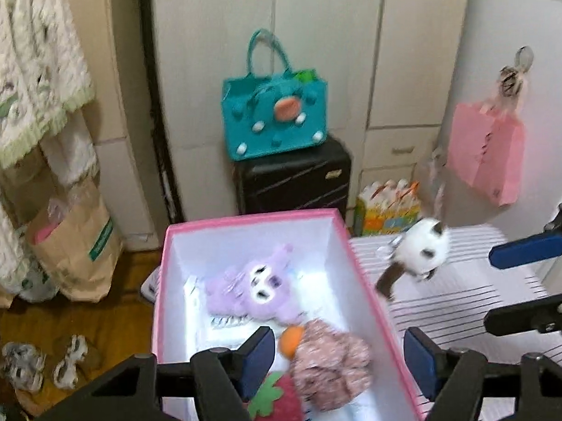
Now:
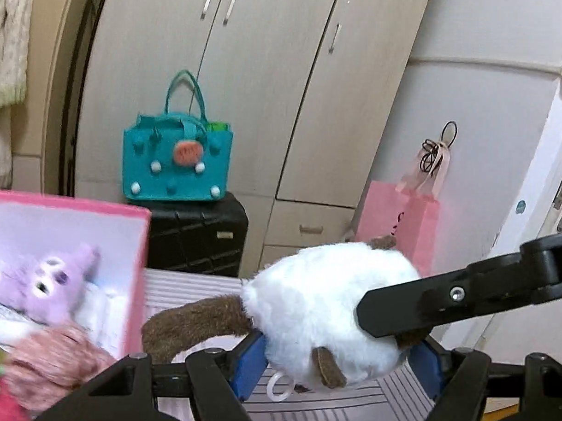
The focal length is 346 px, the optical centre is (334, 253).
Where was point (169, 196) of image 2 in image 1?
[275, 150]
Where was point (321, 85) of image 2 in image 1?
[393, 19]
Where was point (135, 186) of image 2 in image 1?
[241, 147]
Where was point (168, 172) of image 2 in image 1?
[270, 129]
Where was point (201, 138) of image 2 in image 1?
[297, 93]
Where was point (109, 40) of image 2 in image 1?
[171, 18]
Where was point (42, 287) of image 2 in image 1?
[261, 294]
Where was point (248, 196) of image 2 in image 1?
[342, 130]
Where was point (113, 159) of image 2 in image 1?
[205, 124]
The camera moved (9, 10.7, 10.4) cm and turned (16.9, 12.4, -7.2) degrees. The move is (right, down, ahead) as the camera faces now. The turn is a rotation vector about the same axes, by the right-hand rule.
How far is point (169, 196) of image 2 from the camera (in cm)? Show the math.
In image 1: (275, 150)
Lens distortion: too large to triangulate
Depth ≈ 86.5 cm
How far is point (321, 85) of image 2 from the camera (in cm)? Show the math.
In image 1: (393, 19)
Lens distortion: too large to triangulate
Depth ≈ 105.7 cm
